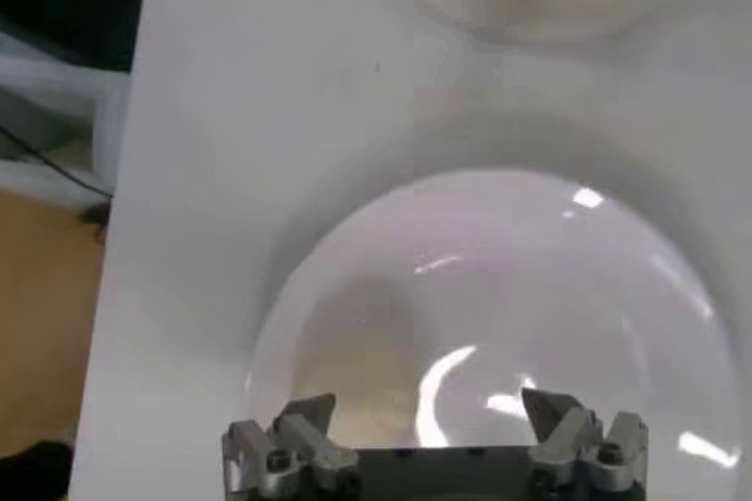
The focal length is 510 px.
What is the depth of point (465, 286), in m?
0.334
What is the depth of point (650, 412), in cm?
33.7
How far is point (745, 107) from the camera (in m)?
0.358
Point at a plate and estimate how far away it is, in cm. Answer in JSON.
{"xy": [661, 263], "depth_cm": 32.9}
